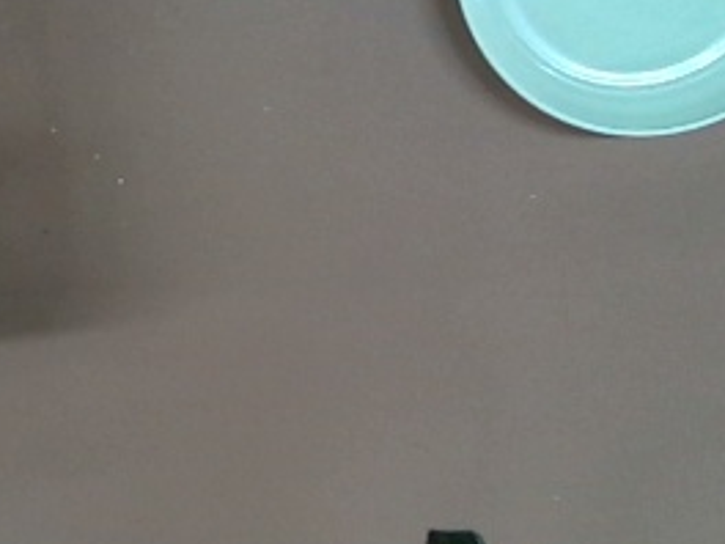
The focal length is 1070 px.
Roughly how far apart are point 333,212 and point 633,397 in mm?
203

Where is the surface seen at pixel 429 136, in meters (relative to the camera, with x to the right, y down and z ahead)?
(0.035, -0.074, 0.581)

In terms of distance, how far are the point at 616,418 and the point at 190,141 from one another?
0.291 metres

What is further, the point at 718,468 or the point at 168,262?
the point at 718,468

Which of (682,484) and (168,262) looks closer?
(168,262)

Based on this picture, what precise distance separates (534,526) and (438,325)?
0.141m

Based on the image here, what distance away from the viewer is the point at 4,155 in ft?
1.827

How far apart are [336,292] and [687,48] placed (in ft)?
0.737

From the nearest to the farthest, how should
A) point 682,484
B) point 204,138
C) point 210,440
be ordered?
point 204,138, point 210,440, point 682,484

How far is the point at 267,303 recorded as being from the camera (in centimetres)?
60.3

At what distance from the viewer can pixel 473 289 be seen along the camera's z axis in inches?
24.15

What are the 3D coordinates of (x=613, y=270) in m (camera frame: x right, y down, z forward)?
(0.135, -0.003, 0.618)

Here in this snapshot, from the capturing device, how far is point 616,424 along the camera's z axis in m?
0.651

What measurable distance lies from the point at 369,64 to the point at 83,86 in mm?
153

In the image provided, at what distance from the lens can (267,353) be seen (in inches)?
24.14

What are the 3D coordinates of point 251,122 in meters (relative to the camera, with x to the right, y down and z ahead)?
(-0.060, -0.081, 0.567)

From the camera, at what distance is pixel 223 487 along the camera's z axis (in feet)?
2.095

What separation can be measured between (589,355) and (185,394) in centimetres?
22.9

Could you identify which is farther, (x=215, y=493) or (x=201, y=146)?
(x=215, y=493)

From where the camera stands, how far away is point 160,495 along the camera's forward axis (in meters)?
0.636

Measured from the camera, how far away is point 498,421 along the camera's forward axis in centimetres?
64.3

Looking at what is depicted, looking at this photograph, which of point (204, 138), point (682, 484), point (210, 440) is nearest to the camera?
point (204, 138)

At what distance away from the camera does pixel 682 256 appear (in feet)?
2.035
